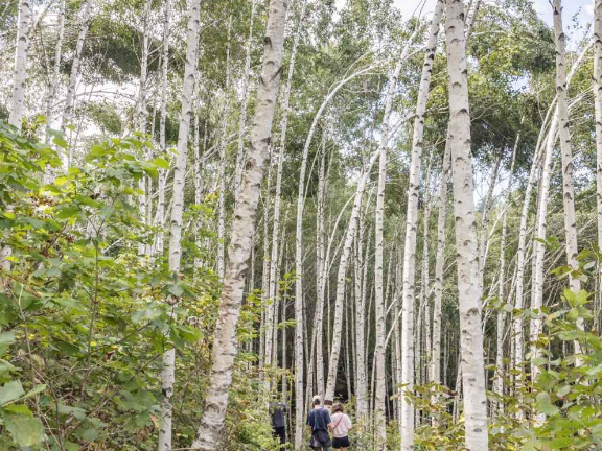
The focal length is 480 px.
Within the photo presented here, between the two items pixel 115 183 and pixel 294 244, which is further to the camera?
pixel 294 244

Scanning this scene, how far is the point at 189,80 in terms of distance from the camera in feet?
16.6

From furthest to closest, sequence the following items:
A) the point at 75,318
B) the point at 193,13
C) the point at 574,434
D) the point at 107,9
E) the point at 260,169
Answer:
the point at 107,9
the point at 193,13
the point at 260,169
the point at 75,318
the point at 574,434

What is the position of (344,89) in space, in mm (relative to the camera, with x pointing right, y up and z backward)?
(1459, 4580, -16133)

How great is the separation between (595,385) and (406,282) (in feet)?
16.2

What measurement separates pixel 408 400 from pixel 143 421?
3919 mm

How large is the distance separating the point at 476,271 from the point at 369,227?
17.3 meters

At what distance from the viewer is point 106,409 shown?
12.4 ft

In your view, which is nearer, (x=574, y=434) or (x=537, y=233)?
(x=574, y=434)

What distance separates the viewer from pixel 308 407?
19841 millimetres

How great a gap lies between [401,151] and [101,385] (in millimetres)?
16469

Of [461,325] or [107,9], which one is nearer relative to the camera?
[461,325]

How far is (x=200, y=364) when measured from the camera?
5144 millimetres

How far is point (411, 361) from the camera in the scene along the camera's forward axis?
735 cm

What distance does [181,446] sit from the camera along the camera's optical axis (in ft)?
16.9

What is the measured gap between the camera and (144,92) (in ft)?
32.3

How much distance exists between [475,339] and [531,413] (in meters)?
0.94

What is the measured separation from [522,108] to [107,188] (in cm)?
1464

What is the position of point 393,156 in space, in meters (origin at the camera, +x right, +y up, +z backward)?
(3.45, 2.58, -17.85)

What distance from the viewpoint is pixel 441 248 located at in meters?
11.7

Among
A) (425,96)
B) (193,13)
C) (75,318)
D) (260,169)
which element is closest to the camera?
(75,318)

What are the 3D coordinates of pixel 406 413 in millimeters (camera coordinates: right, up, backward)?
(1500, -2692, -6785)

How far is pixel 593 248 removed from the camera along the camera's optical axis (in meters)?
2.71
